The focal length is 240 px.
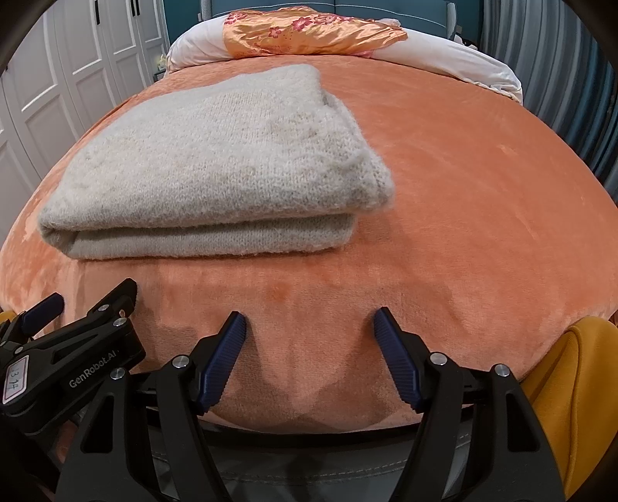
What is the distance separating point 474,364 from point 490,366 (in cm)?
1.2

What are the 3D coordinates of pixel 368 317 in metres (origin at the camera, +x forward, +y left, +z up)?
(0.117, -0.031, -0.033)

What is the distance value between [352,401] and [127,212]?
0.506 feet

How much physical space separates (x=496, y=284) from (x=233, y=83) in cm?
26.0

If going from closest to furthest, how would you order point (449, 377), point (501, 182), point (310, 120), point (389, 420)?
point (449, 377)
point (389, 420)
point (310, 120)
point (501, 182)

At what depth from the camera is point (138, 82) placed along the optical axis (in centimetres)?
103.1

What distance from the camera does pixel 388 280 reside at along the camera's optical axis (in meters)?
0.127

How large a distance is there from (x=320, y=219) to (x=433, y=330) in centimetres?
8.3

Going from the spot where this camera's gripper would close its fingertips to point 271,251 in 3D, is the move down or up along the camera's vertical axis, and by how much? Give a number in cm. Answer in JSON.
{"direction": "up", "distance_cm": 3.7}

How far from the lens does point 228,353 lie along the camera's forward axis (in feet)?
0.289

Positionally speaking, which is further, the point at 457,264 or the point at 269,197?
the point at 457,264

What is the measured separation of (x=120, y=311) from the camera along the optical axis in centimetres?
9.7

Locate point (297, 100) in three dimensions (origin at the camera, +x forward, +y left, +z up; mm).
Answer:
(131, 7, 97)

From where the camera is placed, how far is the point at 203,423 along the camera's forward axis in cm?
9.1

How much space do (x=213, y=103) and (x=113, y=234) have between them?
120mm

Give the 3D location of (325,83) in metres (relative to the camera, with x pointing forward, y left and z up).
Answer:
(0.355, -0.031, 0.308)

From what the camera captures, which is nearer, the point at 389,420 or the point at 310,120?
the point at 389,420

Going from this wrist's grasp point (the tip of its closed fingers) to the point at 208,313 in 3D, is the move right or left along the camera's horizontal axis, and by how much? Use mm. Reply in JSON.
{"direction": "left", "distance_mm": 57}

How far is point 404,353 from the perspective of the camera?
7.7 centimetres

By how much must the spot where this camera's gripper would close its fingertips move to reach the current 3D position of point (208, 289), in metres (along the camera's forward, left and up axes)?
(0.001, 0.060, 0.015)

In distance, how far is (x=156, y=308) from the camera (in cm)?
12.3

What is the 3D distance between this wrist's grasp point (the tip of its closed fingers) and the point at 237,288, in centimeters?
4.4

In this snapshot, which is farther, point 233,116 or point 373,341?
point 233,116

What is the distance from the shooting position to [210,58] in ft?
2.362

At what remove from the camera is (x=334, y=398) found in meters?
0.094

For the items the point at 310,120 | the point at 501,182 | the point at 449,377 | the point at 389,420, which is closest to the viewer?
the point at 449,377

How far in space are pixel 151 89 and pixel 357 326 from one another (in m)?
0.946
